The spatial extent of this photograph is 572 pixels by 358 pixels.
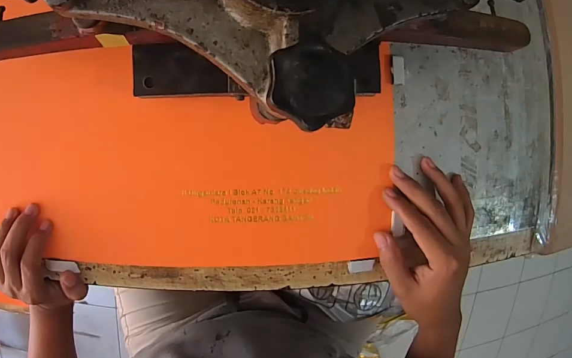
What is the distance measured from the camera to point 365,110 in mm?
329

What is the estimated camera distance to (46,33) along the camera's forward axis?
0.665 feet

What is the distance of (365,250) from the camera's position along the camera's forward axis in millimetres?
349

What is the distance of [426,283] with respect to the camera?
32.1 centimetres

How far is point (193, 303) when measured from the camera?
55.5 cm

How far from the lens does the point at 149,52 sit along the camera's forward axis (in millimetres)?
257

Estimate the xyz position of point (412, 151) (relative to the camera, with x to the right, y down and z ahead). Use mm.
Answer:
(125, -24, 346)

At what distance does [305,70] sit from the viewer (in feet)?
0.426

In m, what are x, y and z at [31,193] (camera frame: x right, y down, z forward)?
(-0.236, 0.019, 0.287)

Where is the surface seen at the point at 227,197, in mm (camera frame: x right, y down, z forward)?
(-50, 16, 319)

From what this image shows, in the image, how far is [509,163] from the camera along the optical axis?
0.371 m

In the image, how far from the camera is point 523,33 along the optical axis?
0.880ft
